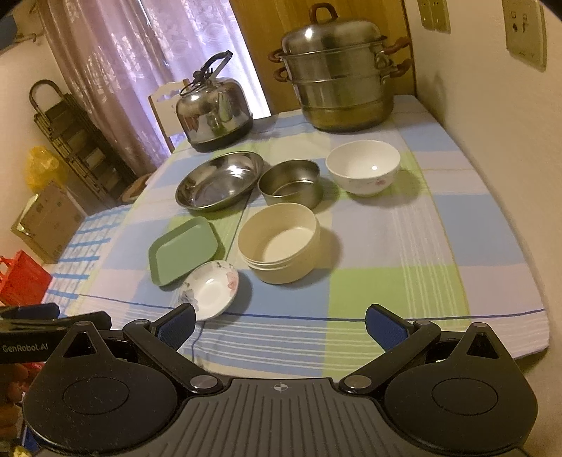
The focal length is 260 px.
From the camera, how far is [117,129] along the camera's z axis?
181.2cm

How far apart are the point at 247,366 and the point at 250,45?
0.84 metres

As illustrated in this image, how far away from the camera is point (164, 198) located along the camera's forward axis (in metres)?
0.63

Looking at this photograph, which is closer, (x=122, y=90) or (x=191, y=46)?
(x=191, y=46)

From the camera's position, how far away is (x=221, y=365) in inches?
11.54

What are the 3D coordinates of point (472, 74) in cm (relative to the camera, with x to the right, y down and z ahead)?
(34.3, -29.9, 29.5)

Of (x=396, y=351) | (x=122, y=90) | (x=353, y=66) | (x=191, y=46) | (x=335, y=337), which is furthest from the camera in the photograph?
(x=122, y=90)

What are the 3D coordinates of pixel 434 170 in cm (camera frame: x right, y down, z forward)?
(28.8, -13.4, 41.3)

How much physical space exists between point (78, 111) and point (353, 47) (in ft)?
8.13

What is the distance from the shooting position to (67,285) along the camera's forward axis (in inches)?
40.17

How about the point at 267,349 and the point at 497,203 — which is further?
the point at 497,203

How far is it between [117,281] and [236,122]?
1.752 feet

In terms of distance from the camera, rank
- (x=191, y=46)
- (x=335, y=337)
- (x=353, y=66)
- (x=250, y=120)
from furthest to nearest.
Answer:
(x=191, y=46) → (x=250, y=120) → (x=353, y=66) → (x=335, y=337)

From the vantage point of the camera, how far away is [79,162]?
5.564 ft

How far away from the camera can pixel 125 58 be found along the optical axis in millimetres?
1320

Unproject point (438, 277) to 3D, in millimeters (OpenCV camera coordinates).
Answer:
(199, 43, 284)

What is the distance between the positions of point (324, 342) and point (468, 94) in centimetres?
50.4

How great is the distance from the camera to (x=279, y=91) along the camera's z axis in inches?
29.79

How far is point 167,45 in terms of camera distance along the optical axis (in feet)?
4.15

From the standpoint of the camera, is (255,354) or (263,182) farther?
(263,182)

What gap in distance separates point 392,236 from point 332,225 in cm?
9.5

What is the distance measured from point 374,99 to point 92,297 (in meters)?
0.77

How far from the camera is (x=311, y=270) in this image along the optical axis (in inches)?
13.89
